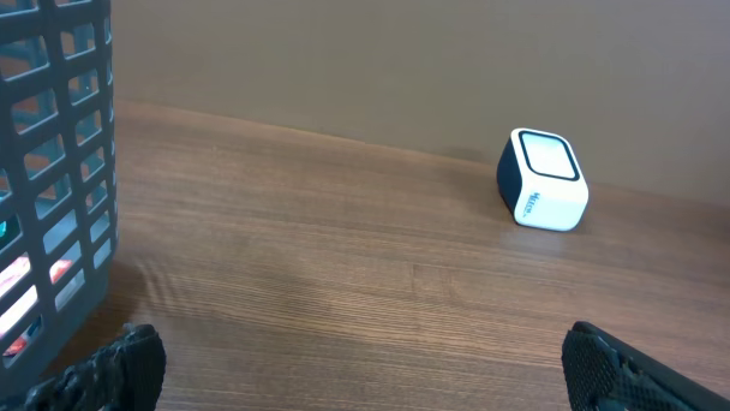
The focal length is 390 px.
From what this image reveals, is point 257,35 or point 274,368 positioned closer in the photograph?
point 274,368

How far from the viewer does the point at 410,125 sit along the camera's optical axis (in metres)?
0.611

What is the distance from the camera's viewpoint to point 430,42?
543 mm

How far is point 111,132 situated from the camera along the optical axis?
0.239 m

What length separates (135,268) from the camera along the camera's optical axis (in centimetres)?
32.2

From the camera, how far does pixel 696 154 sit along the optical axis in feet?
2.048

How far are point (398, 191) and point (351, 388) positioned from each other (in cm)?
28.6

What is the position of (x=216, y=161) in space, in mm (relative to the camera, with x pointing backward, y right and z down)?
(-491, -187, -55)

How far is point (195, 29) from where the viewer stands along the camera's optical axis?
0.539 m

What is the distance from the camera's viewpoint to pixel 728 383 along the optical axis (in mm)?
335

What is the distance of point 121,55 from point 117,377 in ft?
2.044

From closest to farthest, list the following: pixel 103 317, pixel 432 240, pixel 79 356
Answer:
1. pixel 79 356
2. pixel 103 317
3. pixel 432 240

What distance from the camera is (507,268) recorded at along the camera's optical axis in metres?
0.416

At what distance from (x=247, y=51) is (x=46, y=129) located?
1.359ft

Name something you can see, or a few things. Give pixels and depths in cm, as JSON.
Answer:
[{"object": "scanner", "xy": [543, 180], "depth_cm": 47.3}, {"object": "basket wall", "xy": [53, 133], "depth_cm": 18.8}]

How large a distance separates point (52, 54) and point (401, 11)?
43.9 centimetres

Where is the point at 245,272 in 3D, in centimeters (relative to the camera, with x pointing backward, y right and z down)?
(-34.3, -10.5, 5.9)

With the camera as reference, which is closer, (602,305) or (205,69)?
(602,305)
